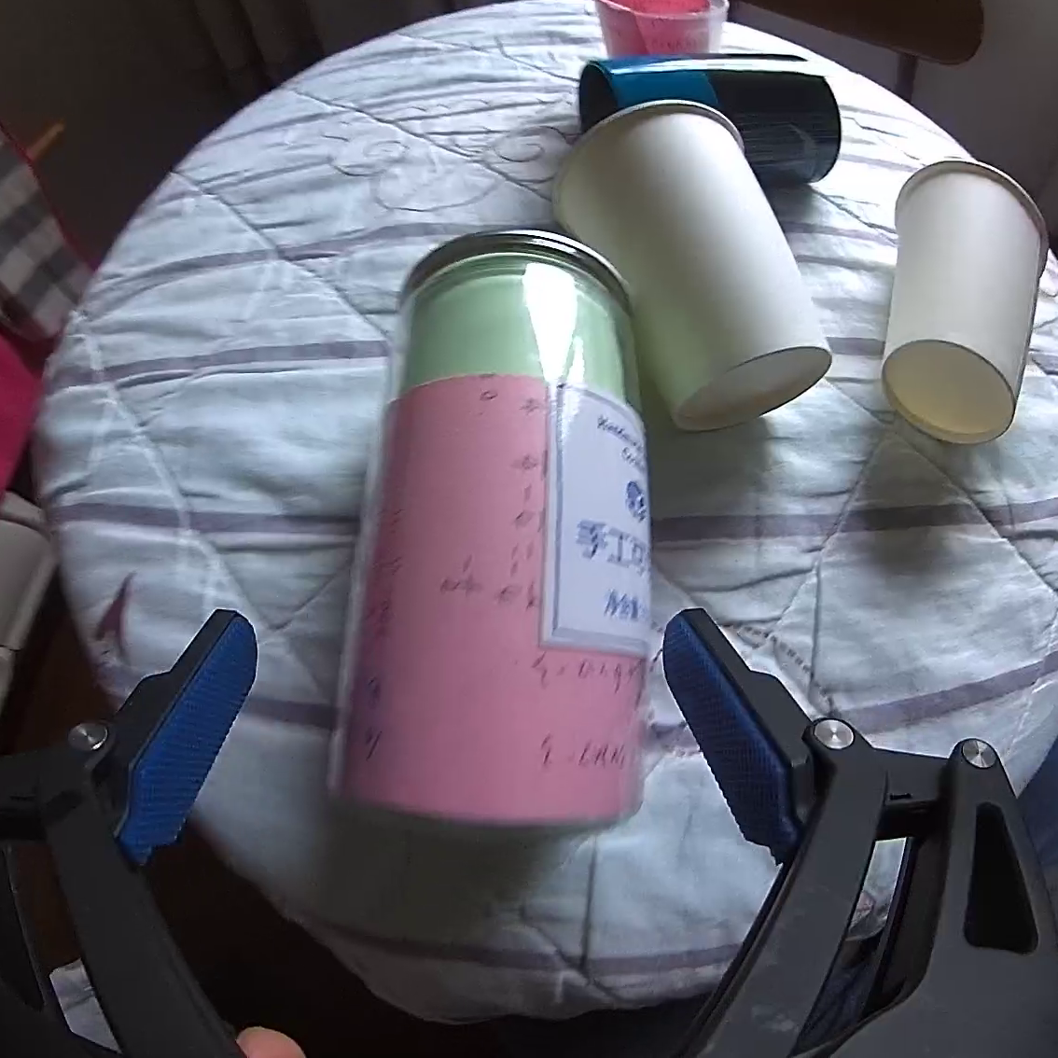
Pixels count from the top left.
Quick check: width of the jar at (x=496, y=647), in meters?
0.059 m, roughly.
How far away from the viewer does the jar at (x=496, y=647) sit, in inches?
It's 3.7 in away.
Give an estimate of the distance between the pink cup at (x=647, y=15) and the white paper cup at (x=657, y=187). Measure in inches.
Estimated: 5.3 in.
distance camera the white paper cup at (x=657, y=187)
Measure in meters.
Close to 0.147 m.
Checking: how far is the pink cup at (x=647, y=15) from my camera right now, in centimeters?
Somewhere near 19.4 cm.
